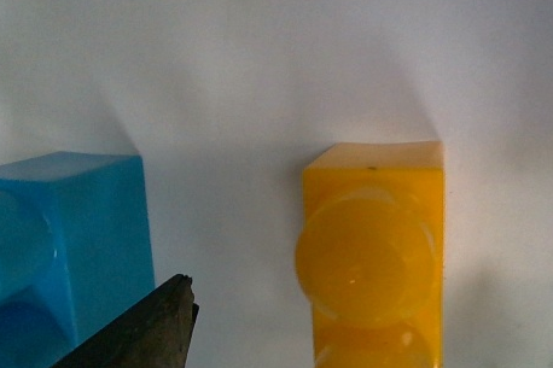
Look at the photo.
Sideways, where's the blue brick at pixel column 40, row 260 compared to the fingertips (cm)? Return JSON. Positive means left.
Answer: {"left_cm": 8.9}
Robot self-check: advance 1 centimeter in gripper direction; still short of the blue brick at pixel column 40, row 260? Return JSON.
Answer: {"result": true}
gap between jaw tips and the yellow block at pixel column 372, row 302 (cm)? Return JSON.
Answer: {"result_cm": 0.7}
